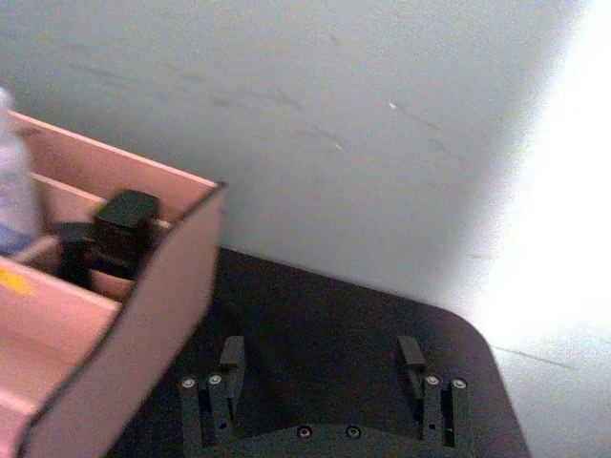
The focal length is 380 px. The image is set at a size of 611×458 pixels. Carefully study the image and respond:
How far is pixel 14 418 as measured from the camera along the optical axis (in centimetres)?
17.4

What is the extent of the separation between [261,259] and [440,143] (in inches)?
9.32

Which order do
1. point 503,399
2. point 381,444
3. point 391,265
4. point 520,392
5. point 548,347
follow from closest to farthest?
point 381,444 < point 503,399 < point 391,265 < point 548,347 < point 520,392

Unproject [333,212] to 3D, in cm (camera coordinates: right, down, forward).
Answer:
(3.3, -1.8, 40.9)

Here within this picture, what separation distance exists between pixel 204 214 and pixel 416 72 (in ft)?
0.719

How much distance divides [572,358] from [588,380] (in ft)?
0.167

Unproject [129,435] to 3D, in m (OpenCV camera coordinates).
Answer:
(-0.118, 0.140, 0.252)

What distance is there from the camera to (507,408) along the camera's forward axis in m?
0.344

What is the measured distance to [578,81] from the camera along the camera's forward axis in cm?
31.5

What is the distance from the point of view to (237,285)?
392 mm

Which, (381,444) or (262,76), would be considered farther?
(262,76)

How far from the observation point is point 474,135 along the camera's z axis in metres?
0.348

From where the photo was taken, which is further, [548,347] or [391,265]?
[548,347]

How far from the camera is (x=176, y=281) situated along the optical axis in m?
0.259

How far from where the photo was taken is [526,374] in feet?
1.644

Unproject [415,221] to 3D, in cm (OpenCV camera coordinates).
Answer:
(12.0, -0.8, 40.2)

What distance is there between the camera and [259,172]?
396 millimetres

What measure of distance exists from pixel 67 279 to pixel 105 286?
26mm

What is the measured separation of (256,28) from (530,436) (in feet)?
2.204

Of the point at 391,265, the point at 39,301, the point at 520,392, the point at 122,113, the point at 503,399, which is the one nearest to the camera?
the point at 39,301

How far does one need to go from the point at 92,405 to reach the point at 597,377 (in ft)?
1.921

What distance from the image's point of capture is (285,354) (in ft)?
1.107

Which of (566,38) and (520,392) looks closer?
(566,38)
